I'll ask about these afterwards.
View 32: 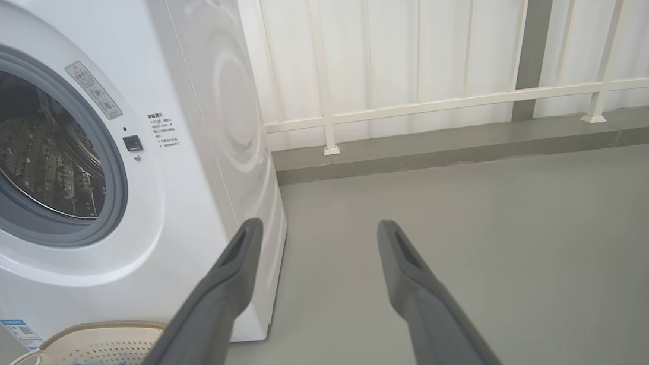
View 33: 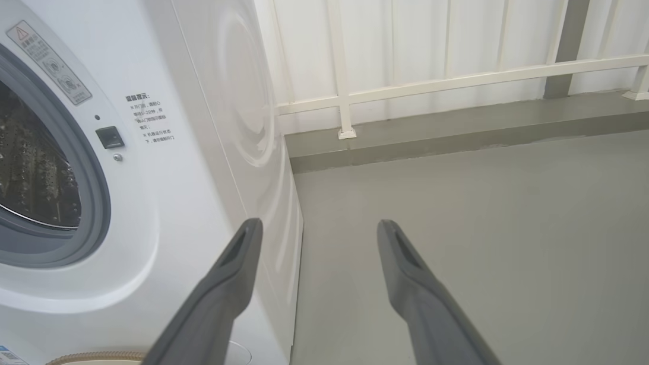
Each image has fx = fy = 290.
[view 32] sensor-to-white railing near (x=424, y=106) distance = 129.0cm
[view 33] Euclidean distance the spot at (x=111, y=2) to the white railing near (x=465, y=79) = 117.7cm
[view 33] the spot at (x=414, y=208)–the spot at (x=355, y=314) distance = 40.0cm
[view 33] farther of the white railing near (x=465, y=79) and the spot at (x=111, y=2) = The white railing near (x=465, y=79)
